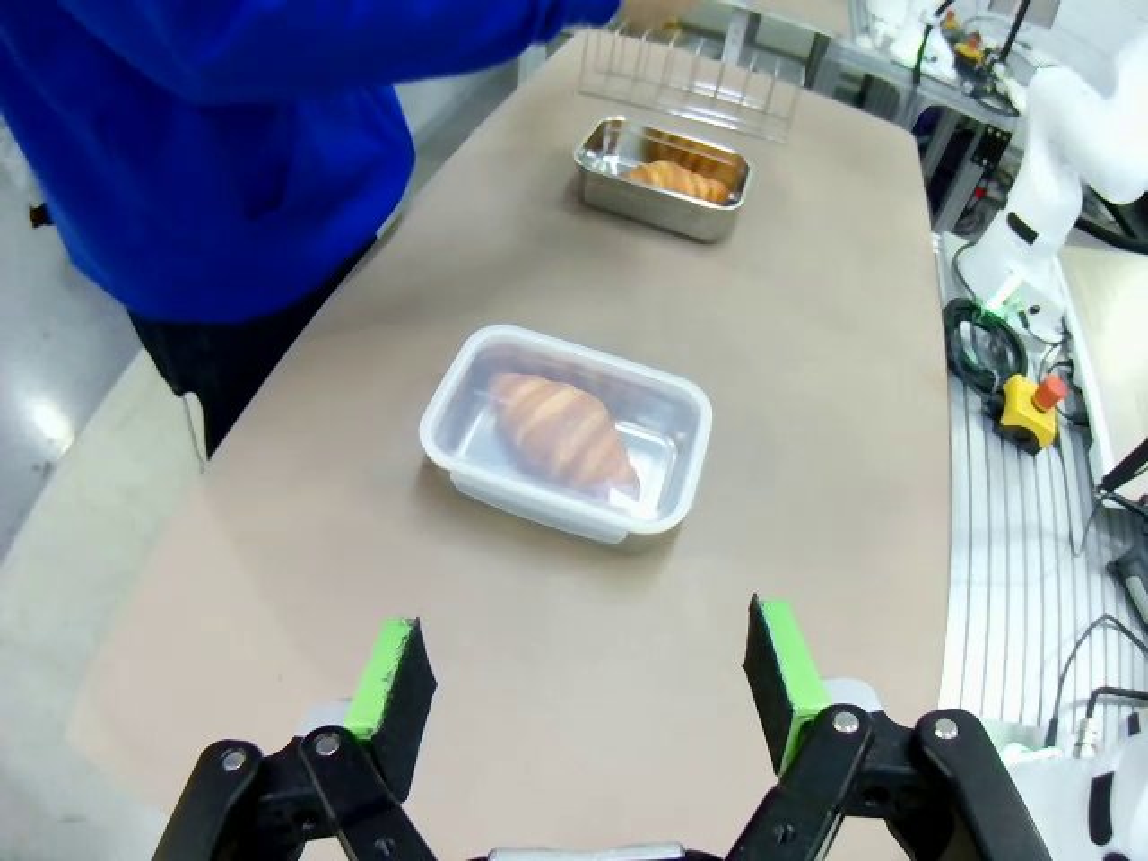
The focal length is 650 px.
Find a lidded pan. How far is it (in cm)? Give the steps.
Pixel: (449, 440)
Edges: (435, 394), (698, 479)
Apparent span = sqrt((698 - 435)^2 + (479 - 394)^2) = 276 px
True span ≈ 19.6 cm
Depth = focal length * true span / apparent span = 650 * 19.6 / 276 = 46.2 cm
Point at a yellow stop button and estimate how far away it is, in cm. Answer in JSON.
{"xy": [1030, 406], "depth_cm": 70.7}
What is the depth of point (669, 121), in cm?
81.3
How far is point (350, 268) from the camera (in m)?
0.61
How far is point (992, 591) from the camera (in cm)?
62.5
